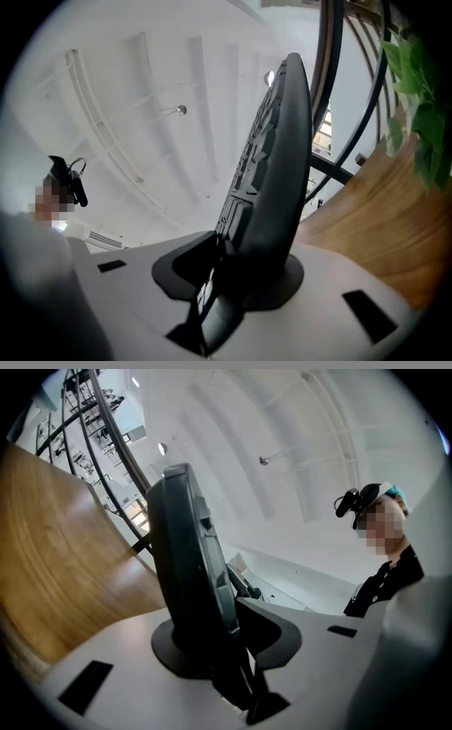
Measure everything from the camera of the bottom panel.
### What's the distance from my viewpoint to the spot at pixel (232,575)?
(A) 25.4 centimeters
(B) 14.0 centimeters
A

### How long would a straight line from the spot at pixel (232,575) to the spot at pixel (145,483) be?
(A) 74.8 centimeters
(B) 47.5 centimeters
A

### Please tell me the depth of the spot at pixel (145,483) as seen from the camera.
(A) 30.4 centimeters
(B) 51.5 centimeters
(C) 17.9 centimeters
B

